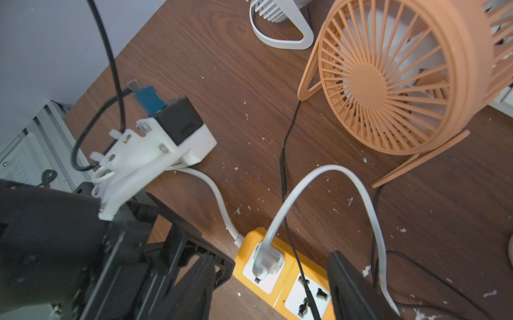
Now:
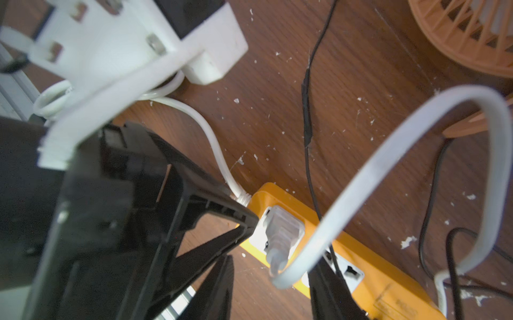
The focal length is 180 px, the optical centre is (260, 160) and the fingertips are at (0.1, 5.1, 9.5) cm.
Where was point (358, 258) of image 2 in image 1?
[325, 281]
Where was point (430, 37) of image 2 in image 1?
[349, 131]
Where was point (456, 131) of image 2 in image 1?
[381, 184]
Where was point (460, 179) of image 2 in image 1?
[393, 217]
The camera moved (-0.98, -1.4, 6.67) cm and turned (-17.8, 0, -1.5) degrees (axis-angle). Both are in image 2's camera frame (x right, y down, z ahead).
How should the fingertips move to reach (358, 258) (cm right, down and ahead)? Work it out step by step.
In image 1: (325, 281)
Lens distortion: small
With the camera's turn undone = (325, 281) rotated by (17.8, 0, 1.5) degrees = (314, 213)
Parallax in y = 213 - 258 = -45 px
Pixels from centre = 213 - 160 = 53 px
Depth = (focal length * move down - pixels from centre * move ahead) / parallax = (180 * (-1.4) - 53 * 6.67) / (-45) = (-252 - 353.51) / (-45) = -605.51 / (-45) = 13.5 cm
Right of the camera: about 7.3 cm
Down from the camera: about 6.9 cm
Offset = (right, down, depth) - fingertips = (7.3, 6.9, 13.5) - (0.1, 5.1, 9.5) = (7.2, 1.8, 4.0) cm
Would closing now pinch that exact spot? no
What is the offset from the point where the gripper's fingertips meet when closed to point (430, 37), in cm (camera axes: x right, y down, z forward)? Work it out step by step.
In image 1: (349, 131)
Lens distortion: small
With the camera's turn undone = (349, 131) rotated by (17.8, 0, 1.5) degrees = (360, 71)
Parallax in x = 360 - 430 = -70 px
Pixels from centre = 360 - 260 = 100 px
Depth = (focal length * move right - pixels from centre * move ahead) / parallax = (180 * (-0.98) - 100 * 6.67) / (-70) = (-176.4 - 667) / (-70) = -843.4 / (-70) = 12.0 cm
Right of the camera: about 11.3 cm
Down from the camera: about -7.7 cm
Offset = (right, down, depth) - fingertips = (11.3, -7.7, 12.0) - (0.1, 5.1, 9.5) = (11.2, -12.8, 2.5) cm
Would closing now pinch that exact spot? no
